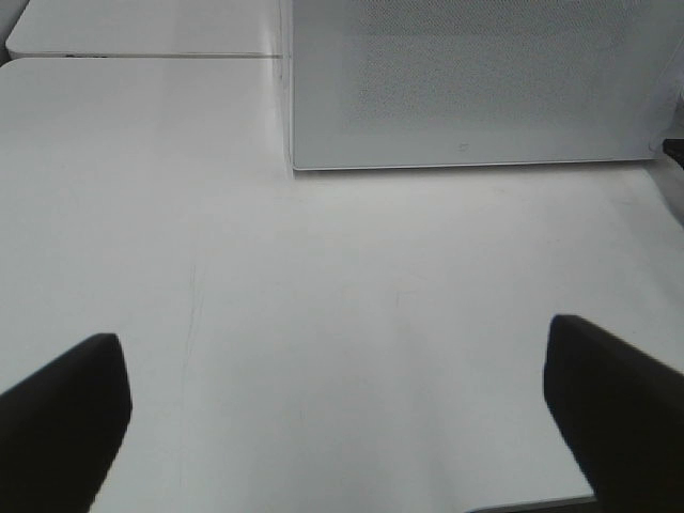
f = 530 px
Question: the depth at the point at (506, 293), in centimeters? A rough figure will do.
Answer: 46

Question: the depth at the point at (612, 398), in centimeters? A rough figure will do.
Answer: 10

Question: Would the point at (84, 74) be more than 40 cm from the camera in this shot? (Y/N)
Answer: Y

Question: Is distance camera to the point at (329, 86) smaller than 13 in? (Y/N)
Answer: N

